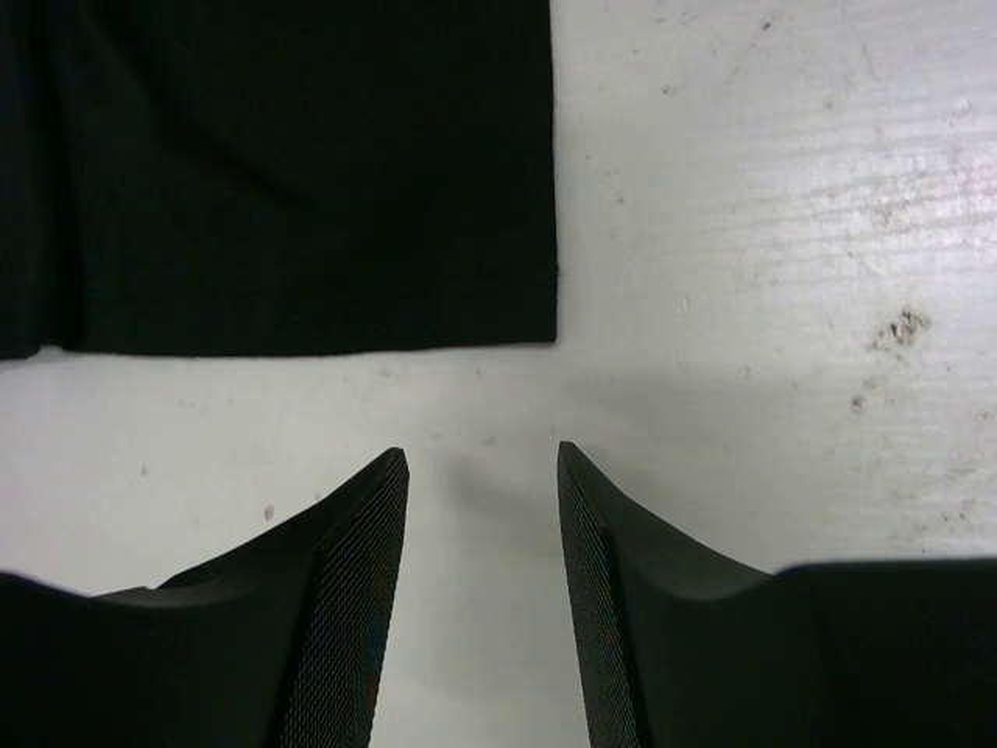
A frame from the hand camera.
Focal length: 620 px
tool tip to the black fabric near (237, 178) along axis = 10.9 cm
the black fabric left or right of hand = left
